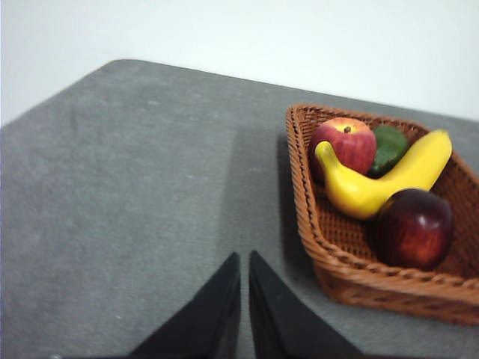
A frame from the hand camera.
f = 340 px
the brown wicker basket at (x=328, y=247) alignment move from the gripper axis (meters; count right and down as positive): [0.052, 0.045]
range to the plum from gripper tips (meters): 0.188
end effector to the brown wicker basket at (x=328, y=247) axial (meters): 0.082
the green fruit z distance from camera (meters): 0.385
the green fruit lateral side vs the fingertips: right
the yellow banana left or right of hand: right
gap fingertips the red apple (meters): 0.246
